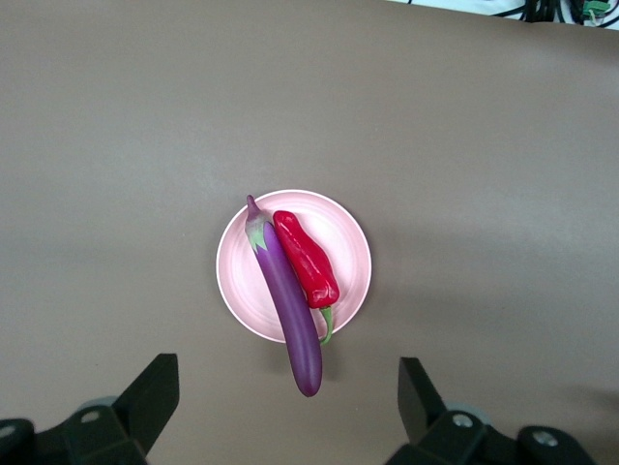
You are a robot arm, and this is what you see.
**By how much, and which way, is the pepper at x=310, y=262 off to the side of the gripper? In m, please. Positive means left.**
-0.008

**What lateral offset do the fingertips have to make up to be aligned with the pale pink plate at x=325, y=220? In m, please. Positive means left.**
-0.027

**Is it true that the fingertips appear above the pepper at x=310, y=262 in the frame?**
no

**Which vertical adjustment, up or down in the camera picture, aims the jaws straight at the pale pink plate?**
up

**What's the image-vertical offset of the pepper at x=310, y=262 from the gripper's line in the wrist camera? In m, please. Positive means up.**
0.005

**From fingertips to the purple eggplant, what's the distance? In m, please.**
0.286

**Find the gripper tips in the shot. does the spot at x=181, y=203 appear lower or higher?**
higher

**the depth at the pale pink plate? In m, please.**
0.489

